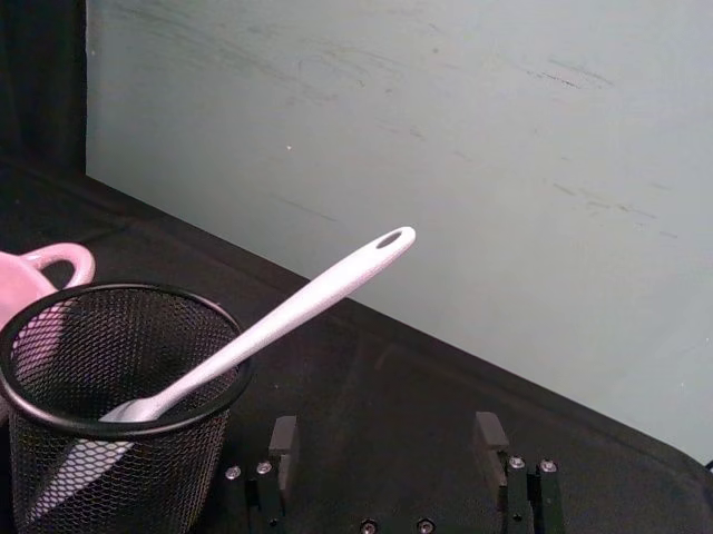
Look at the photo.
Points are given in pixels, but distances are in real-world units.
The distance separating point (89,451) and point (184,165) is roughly 74.5 cm.
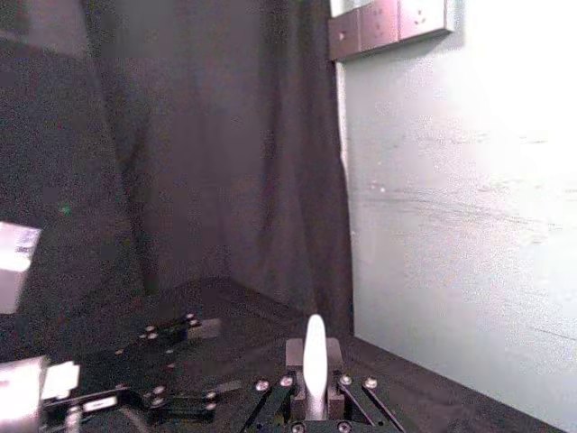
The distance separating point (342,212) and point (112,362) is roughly 63.4 cm.
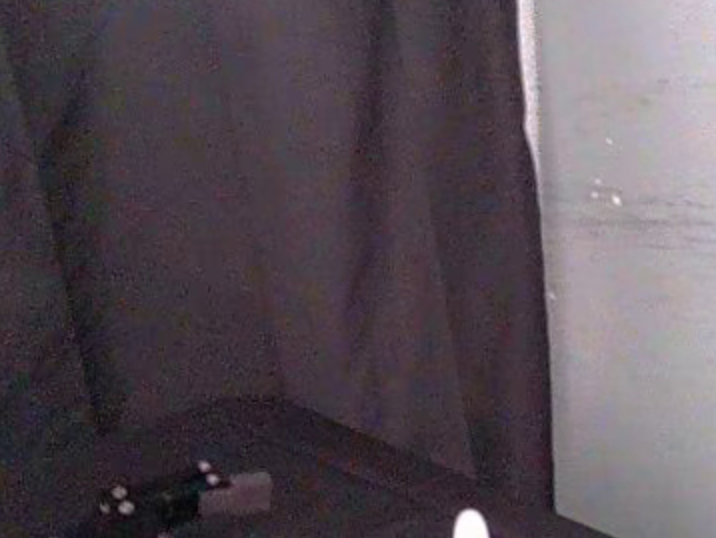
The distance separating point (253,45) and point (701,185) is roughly 44.8 cm.
